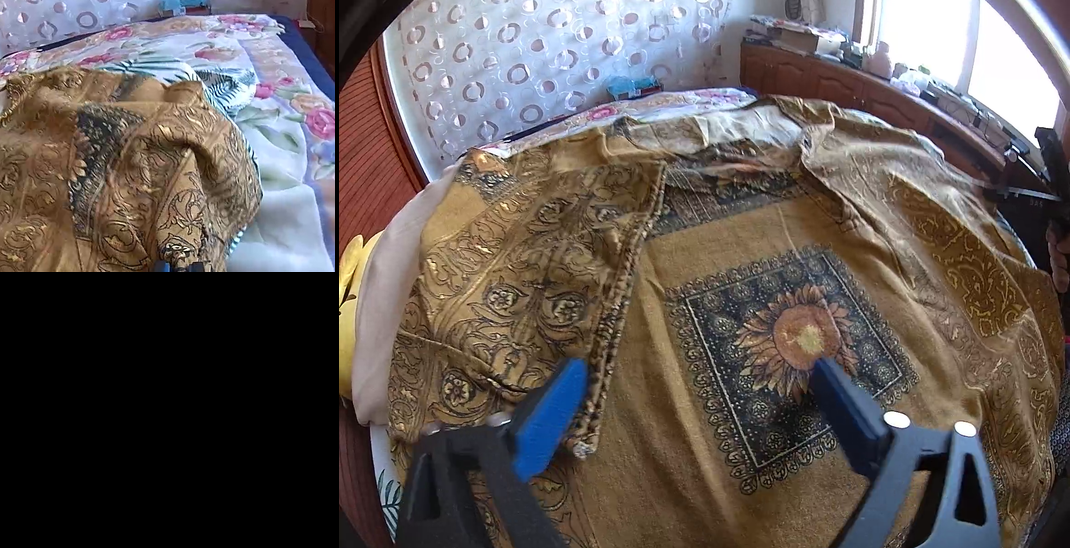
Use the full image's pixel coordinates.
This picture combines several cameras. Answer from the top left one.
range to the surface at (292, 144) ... 52.8 cm
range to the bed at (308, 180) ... 44.9 cm
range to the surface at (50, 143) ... 21.6 cm
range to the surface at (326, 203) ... 40.5 cm
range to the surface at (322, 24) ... 151.3 cm
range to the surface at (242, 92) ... 70.2 cm
